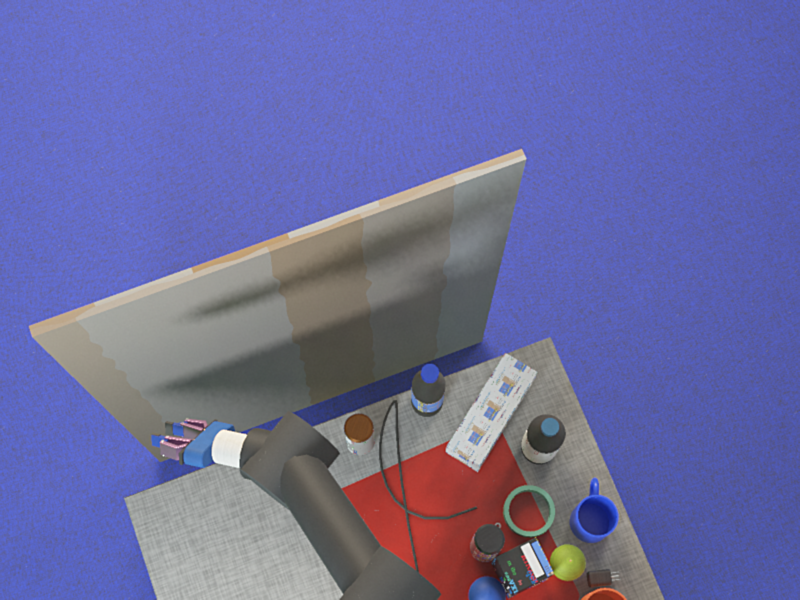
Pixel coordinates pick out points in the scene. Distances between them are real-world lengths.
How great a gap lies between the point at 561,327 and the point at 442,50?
84.7 cm

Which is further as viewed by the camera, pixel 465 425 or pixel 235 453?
pixel 465 425

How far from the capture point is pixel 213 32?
11.858 ft

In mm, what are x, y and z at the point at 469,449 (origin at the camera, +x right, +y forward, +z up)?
(125, 2356, -270)

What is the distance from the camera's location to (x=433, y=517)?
2.381 m

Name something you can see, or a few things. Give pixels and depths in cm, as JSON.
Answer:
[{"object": "bottle", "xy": [543, 439], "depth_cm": 226.8}, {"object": "box", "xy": [491, 412], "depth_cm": 237.5}]

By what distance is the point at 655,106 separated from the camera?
355.3 cm

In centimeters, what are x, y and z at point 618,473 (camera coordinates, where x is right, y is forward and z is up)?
(54.6, 326.3, -43.3)

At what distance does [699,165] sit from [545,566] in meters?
1.601

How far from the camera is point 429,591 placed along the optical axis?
1.815 metres

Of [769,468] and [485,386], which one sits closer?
[485,386]

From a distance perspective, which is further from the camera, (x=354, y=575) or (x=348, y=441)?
(x=348, y=441)

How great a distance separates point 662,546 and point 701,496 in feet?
0.528

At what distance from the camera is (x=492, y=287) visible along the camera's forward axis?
9.532 ft

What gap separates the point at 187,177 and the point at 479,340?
896 mm

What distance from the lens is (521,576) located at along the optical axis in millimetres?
2237

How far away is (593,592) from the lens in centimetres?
226.6

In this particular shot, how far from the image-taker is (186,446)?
210.7 centimetres
